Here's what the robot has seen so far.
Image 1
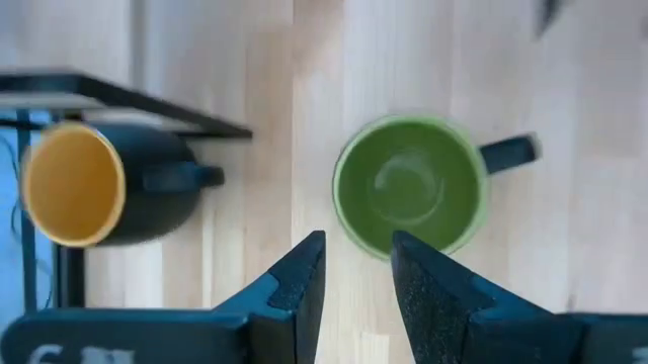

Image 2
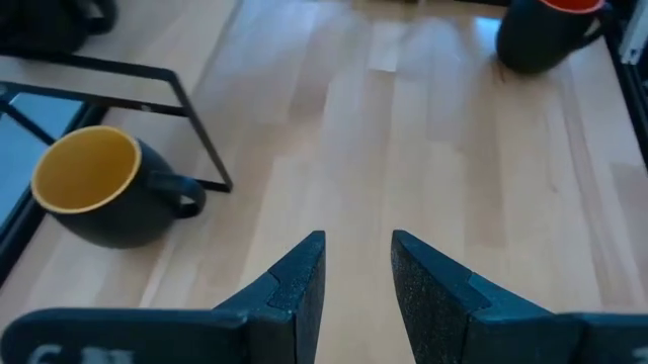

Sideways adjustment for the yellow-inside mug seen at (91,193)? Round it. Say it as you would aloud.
Left by twenty-four centimetres.
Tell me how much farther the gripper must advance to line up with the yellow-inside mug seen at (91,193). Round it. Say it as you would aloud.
Twenty centimetres.
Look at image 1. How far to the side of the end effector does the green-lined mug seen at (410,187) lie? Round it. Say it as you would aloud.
Right by six centimetres.
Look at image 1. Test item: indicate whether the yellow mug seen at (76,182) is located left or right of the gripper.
Left.
